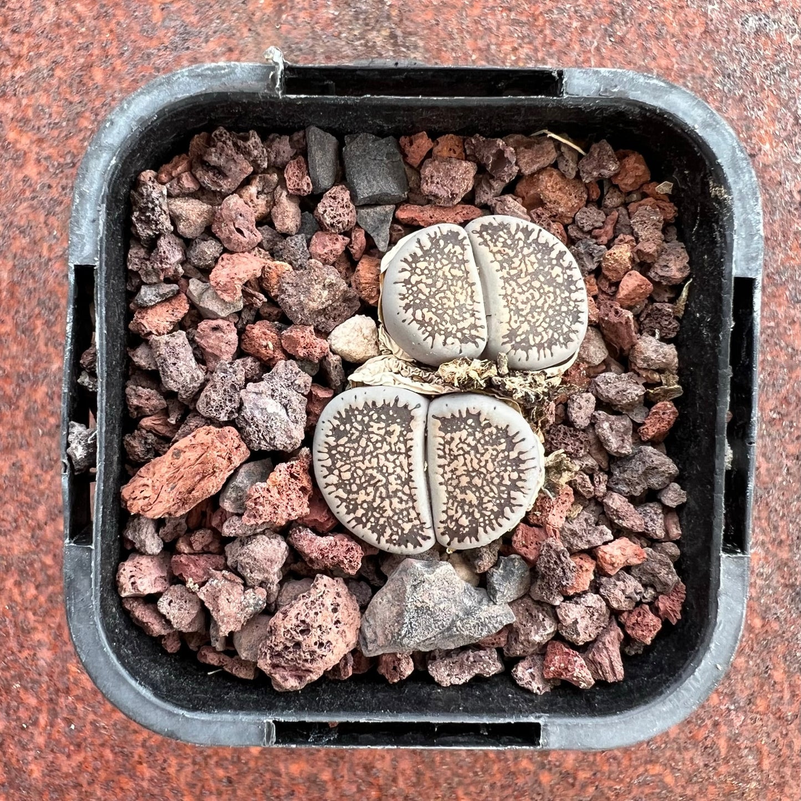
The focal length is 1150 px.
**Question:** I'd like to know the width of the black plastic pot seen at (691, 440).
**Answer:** 0.09 m

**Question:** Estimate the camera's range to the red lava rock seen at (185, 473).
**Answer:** 0.13 m

